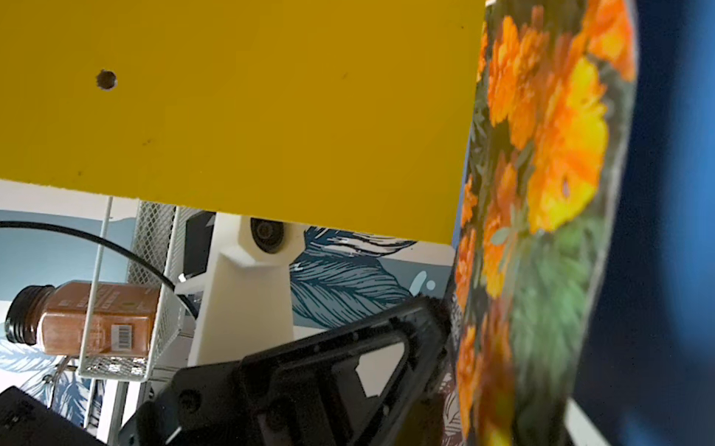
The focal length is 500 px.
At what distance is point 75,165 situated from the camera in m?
0.191

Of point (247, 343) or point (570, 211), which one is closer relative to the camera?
point (570, 211)

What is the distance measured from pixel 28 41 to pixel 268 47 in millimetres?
74

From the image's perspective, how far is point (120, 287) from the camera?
48.5 centimetres

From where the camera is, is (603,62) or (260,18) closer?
(603,62)

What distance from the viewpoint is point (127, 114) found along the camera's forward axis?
188 millimetres

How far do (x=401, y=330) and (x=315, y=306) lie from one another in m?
0.412

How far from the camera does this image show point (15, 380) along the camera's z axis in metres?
0.611

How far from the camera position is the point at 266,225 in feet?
0.830

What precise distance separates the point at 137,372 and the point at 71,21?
1.156 ft

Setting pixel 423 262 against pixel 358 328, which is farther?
pixel 423 262

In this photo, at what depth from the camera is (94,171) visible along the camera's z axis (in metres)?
0.191

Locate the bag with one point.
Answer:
(555, 126)

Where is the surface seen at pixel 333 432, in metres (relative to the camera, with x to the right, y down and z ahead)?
(-0.006, 0.069, 0.202)

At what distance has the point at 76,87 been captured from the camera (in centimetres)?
18.7

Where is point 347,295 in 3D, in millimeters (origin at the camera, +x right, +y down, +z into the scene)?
(-4, 70, 583)

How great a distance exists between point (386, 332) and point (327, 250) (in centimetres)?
39.1

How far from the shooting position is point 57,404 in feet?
2.027
